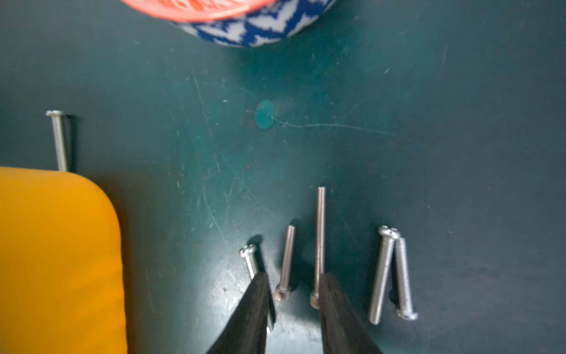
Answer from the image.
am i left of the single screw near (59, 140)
nope
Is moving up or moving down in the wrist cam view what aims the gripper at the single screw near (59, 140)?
up
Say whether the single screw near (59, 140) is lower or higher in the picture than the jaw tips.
higher
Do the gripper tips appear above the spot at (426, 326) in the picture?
yep
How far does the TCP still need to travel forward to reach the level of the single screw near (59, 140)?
6.7 cm
